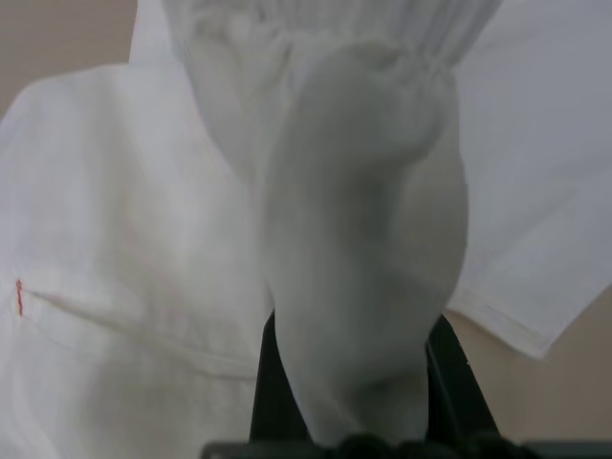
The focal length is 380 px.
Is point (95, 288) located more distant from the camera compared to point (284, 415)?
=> yes
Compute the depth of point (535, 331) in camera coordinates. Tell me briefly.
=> Depth: 11.8 cm.
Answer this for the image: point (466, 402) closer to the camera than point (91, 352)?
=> yes
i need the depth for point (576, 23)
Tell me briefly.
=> Maybe 13.5 cm.
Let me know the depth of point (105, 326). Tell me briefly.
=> About 13.6 cm.
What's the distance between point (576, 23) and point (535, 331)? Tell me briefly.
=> My estimate is 11.2 cm.
